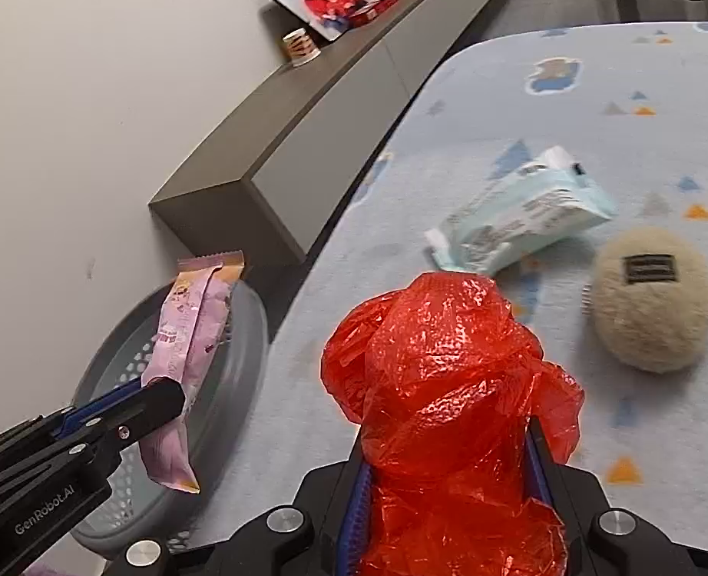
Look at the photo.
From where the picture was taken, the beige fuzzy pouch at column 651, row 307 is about 0.172 m away.
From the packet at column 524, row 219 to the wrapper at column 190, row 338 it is 0.189 m.
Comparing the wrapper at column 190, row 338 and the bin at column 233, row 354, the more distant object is the bin.
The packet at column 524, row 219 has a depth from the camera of 0.253 m.
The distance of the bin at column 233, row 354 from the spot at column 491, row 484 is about 0.254 m.
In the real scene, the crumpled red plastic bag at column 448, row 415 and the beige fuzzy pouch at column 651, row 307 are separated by 0.134 m, point to point.
